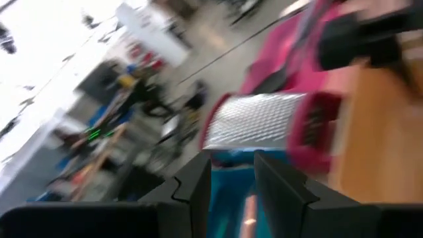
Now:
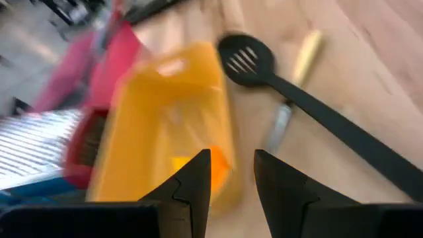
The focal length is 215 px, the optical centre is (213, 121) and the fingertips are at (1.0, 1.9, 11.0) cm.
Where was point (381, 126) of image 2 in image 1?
out of view
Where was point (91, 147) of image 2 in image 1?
[312, 129]
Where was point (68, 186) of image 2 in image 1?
[290, 162]
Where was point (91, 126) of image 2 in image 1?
[312, 111]
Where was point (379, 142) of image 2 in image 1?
out of view
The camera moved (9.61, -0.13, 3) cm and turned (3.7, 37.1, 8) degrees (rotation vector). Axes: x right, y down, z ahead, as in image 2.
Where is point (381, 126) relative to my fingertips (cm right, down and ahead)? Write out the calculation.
In image 1: out of view, so can't triangulate
Estimated depth ≈ 20.6 cm
Right of the camera ≈ 16.4 cm
Down from the camera ≈ 0.5 cm
From the fingertips = (right, down, depth) - fingertips = (16.4, 0.5, 20.6) - (1.0, 1.9, 11.0) = (15.4, -1.4, 9.6) cm
If I closed now, would that point be between the fingertips? no
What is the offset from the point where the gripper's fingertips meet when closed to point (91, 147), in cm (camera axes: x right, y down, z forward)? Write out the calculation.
In image 1: (312, 129)
Lens distortion: small
Without the rotation = (312, 129) rotated by (-3.7, -37.1, -8) degrees = (167, 139)
Disparity in x = 167 - 91 = 76 px
Pixels from centre = 167 - 213 = -46 px
Depth = (focal length · move right - pixels from centre · move ahead) / disparity = (215 · 9.61 - (-46) · 3) / 76 = (2066.15 - (-138)) / 76 = 2204.15 / 76 = 29.0 cm
Right of the camera ≈ -16.6 cm
Down from the camera ≈ 3.7 cm
From the fingertips = (right, down, depth) - fingertips = (-16.6, 3.7, 29.0) - (1.0, 1.9, 11.0) = (-17.6, 1.8, 18.0) cm
If I closed now, would that point be between the fingertips? no
